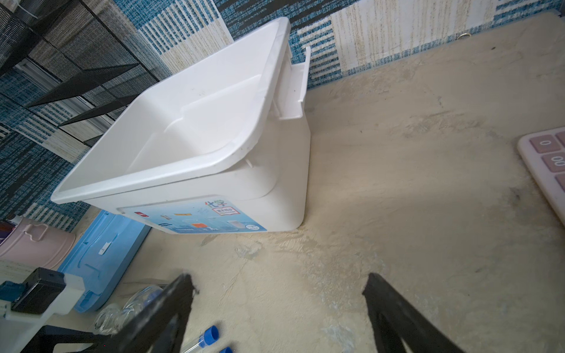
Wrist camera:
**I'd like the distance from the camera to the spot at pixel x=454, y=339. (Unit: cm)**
About 16.0cm

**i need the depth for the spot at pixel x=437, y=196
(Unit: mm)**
About 223mm

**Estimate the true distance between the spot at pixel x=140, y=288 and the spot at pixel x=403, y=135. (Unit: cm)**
About 48.1cm

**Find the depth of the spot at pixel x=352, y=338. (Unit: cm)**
About 18.7cm

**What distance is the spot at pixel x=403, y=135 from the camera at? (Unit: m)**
About 0.286m

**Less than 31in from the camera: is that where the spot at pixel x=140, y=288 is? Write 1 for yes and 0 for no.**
1

